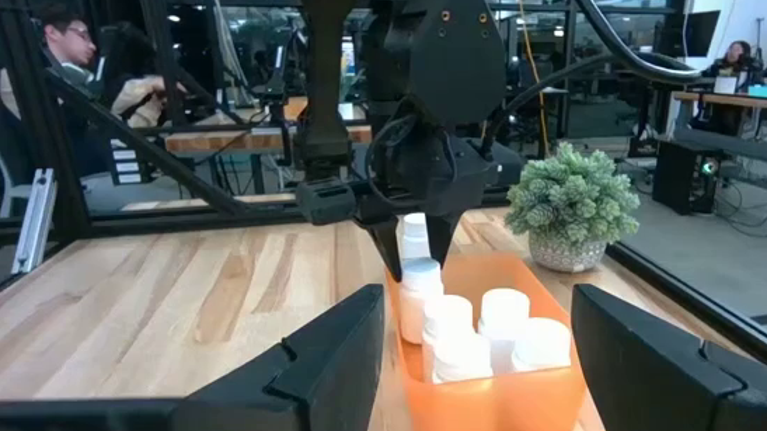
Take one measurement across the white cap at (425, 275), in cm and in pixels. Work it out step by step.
Physical size ≈ 3.2 cm
Edge pixels: (403, 275), (439, 275)
Apparent size = 439 - 403 = 36 px
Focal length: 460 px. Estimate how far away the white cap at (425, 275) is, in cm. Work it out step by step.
Depth = focal length · physical size / apparent size = 460 · 3.2 / 36 = 40.9 cm
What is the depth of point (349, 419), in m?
0.078
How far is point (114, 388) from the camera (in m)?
0.367
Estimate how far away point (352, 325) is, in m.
0.081
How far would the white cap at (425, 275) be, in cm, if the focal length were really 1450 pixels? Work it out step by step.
Depth = focal length · physical size / apparent size = 1450 · 3.2 / 36 = 128.9 cm
